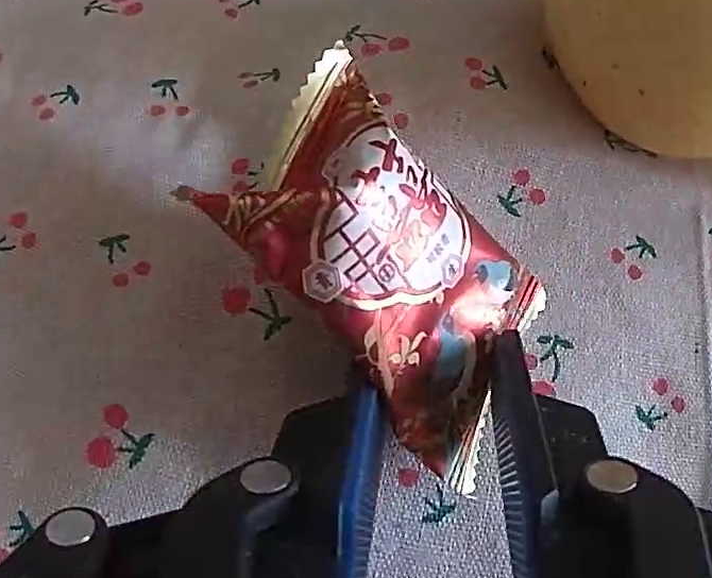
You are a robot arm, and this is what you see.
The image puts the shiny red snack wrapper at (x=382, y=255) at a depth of 11 cm.
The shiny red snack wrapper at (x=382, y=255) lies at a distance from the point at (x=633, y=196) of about 9 cm.
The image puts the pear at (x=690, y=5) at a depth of 12 cm.
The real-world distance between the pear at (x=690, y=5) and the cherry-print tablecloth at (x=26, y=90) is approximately 17 cm.
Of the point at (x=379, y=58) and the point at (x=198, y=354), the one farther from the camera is the point at (x=379, y=58).
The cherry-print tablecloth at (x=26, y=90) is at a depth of 15 cm.
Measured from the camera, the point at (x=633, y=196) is 16 cm away.
